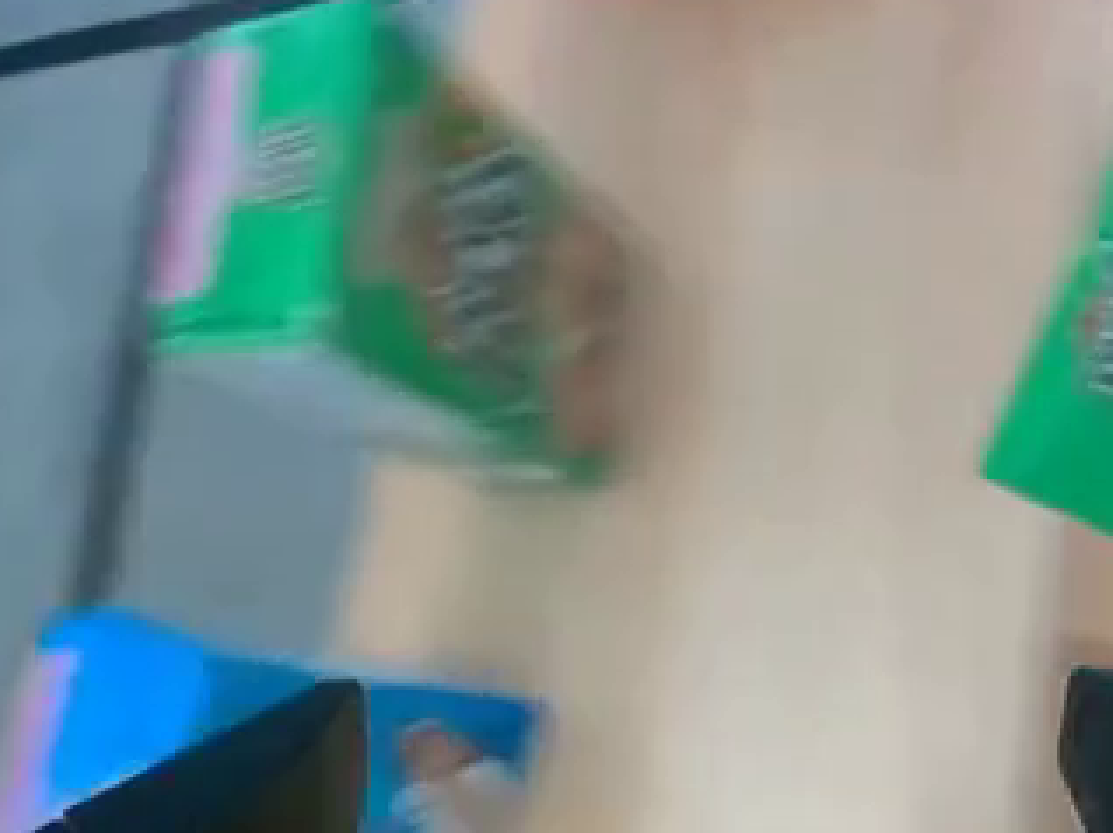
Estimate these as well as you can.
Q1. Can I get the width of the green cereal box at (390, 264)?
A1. 0.081 m

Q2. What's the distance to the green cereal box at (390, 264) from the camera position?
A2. 0.225 m

